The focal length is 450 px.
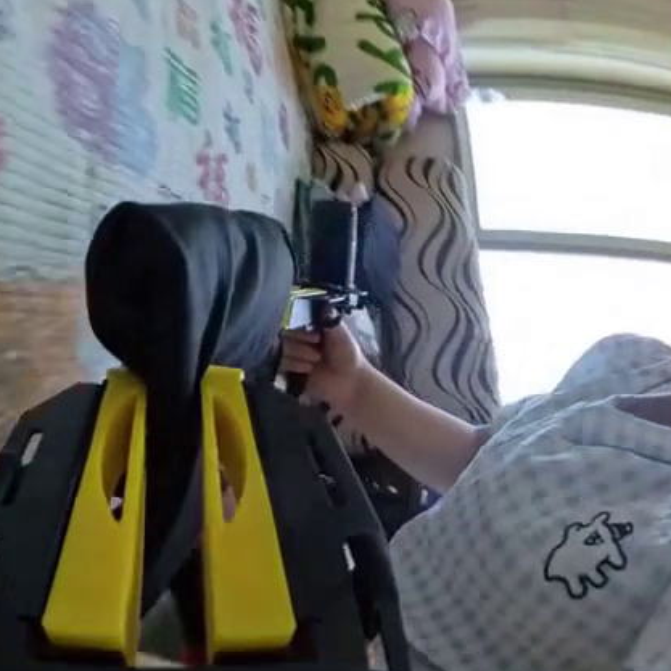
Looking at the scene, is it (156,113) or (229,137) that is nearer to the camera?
(156,113)

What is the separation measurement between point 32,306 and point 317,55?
4.939ft

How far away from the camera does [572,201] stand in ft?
7.66

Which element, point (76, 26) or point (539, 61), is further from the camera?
point (539, 61)

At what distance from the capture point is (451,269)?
5.896 feet

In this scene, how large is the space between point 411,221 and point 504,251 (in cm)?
79.6

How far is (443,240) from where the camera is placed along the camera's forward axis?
5.927 feet

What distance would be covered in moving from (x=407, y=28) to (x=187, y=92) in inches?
50.18

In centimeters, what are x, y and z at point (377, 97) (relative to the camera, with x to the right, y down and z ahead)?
(19.2, -82.8, 152.2)

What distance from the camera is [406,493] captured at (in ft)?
4.33

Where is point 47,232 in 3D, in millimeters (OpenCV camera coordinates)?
(-262, -102, 357)

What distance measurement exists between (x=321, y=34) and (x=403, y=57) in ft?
1.02

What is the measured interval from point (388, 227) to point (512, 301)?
112.5 cm

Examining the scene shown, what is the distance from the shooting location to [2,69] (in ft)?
0.92

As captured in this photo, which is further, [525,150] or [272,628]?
[525,150]

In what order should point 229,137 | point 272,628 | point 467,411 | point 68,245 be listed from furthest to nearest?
1. point 467,411
2. point 229,137
3. point 68,245
4. point 272,628

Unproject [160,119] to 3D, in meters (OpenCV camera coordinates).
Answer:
(-0.224, -0.306, 0.559)

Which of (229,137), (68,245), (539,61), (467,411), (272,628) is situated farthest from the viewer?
(539,61)

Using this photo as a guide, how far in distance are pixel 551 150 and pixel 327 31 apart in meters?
1.52

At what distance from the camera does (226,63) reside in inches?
31.86

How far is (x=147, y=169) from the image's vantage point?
20.92 inches

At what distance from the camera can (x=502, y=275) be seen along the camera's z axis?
2.34 meters

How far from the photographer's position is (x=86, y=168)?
0.41m
